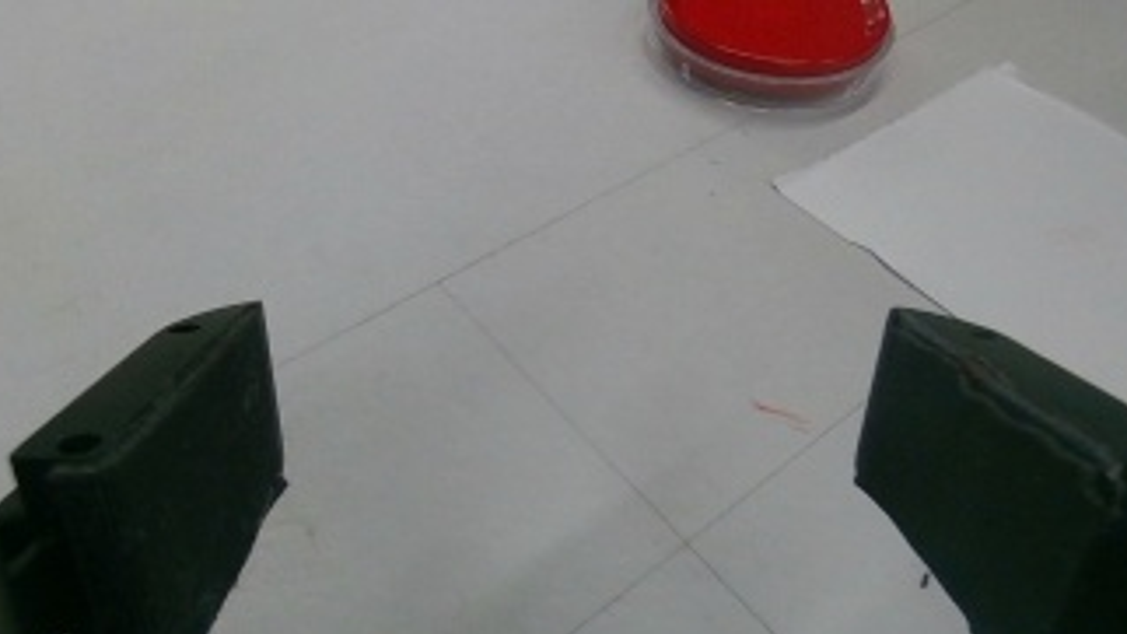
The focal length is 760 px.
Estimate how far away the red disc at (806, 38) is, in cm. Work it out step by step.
Actual size ≈ 6.8 cm
Edges: (677, 38), (887, 38)
Size in the image = 887 - 677 = 210 px
Distance from the camera = focal length × actual size / size in the image = 760 × 6.8 / 210 = 24.6 cm
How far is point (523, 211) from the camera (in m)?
0.214
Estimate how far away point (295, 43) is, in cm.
25.7
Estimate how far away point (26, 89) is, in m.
0.240
